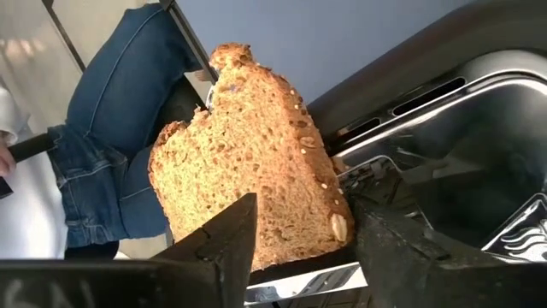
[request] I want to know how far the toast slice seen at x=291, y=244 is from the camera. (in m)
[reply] 0.115 m
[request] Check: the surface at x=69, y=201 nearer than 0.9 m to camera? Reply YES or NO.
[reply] YES
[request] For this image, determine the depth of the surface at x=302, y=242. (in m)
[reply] 0.112 m
